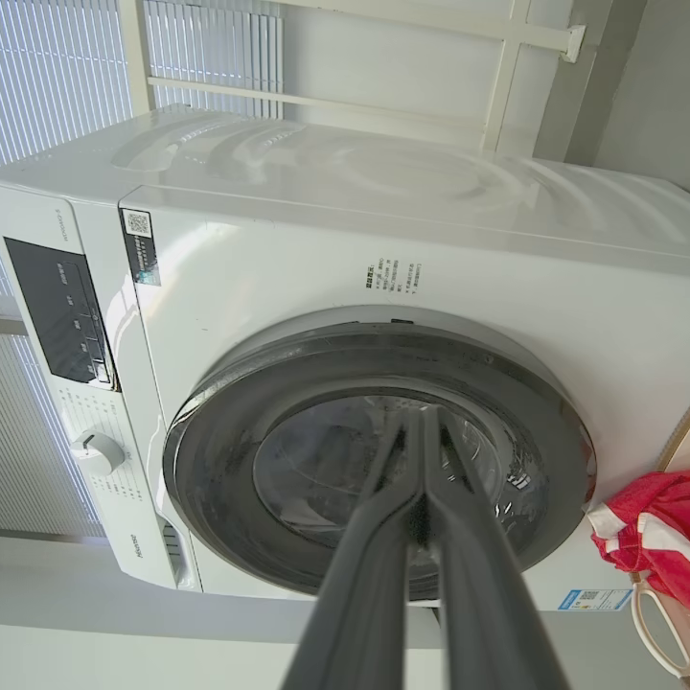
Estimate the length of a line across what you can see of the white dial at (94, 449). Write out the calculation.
Real size ~ 5.6 cm
Opposite edges: (81, 434), (112, 471)
Size in the image = sqrt((112 - 81)**2 + (471 - 434)**2) = 48 px
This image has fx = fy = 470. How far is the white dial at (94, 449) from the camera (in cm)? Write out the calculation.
Depth = focal length * real size / size in the image = 470 * 5.6 / 48 = 54.8 cm
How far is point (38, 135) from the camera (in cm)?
118.5
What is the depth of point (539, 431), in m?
0.46
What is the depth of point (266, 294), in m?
0.42
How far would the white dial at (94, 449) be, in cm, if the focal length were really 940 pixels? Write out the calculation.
Depth = focal length * real size / size in the image = 940 * 5.6 / 48 = 109.7 cm
